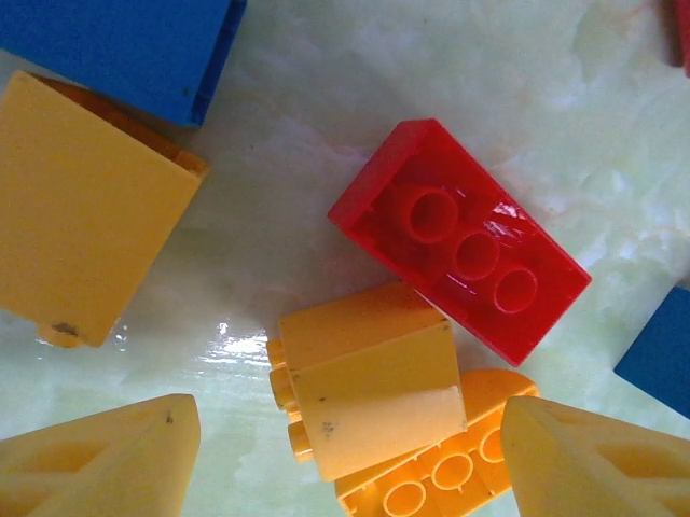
To centre the blue brick at (654, 365) by extending the frame, which side should I extend, right or left? -> right
To hide the orange-yellow block at (97, 189), which half of the photo should you cover, the right or left? -> left
Which side of the orange-yellow block at (97, 189) do I nudge, right or left, so it ends up farther from the middle of the image? -> right
Slicing the image top to bottom at a point between the studs-up orange brick at (364, 379) and the blue brick at (654, 365), would the studs-up orange brick at (364, 379) be in the right or left half? -> left
